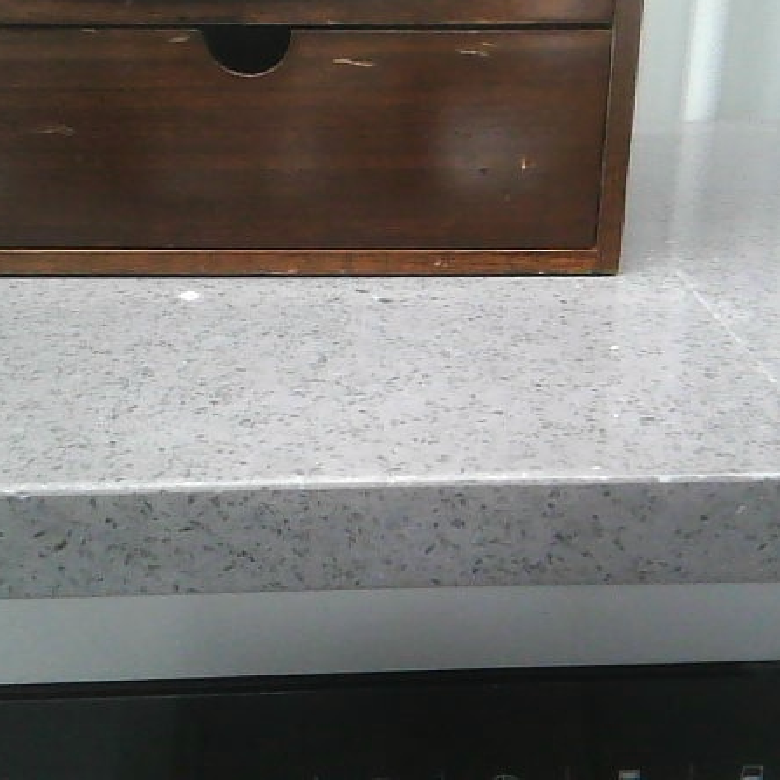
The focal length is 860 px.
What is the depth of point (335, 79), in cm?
38.5
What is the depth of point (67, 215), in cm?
41.0
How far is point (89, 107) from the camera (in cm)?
39.2
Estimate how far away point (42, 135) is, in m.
0.40
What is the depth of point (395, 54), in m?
0.38
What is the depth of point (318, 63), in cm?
38.3
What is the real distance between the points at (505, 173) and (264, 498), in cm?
21.1
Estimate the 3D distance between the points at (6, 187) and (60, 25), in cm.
8.1
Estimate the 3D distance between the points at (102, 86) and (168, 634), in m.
0.24
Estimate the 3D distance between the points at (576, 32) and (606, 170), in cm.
6.2
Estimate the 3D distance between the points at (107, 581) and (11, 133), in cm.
23.5
